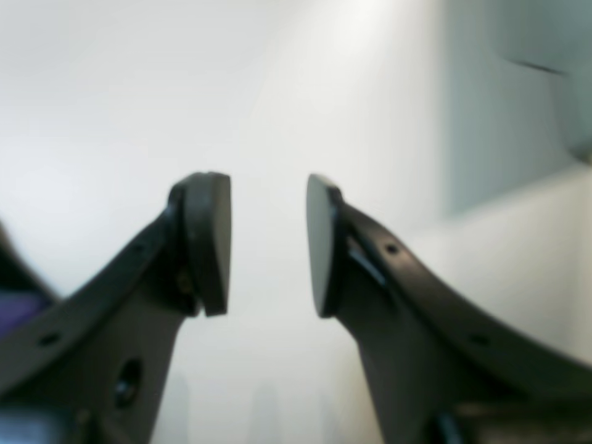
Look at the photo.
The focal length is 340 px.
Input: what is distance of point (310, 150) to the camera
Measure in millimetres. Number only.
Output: 264
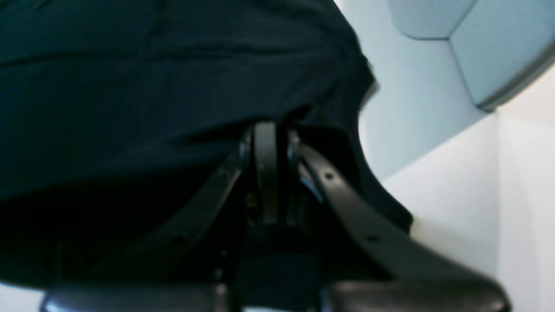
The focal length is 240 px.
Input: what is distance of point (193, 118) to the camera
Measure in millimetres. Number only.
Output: 239
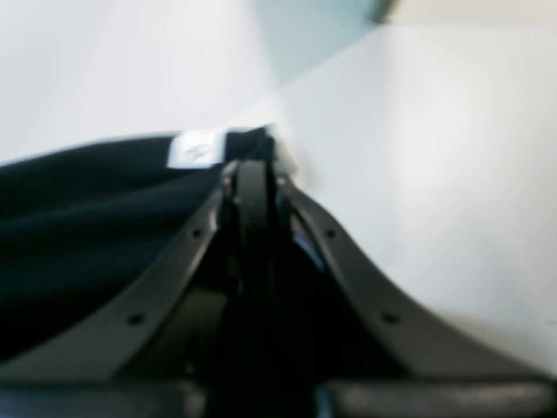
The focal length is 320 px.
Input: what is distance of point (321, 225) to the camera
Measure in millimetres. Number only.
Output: 86
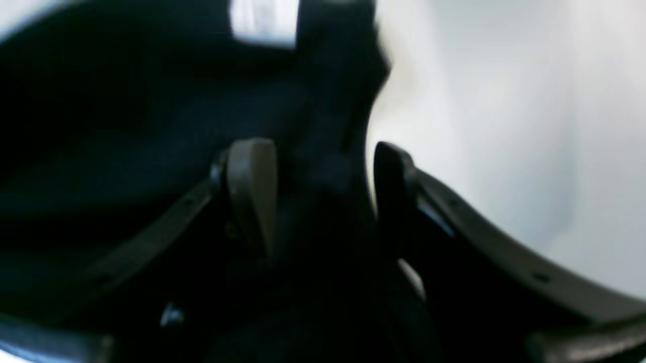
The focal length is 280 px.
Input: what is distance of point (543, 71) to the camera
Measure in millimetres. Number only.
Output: 190
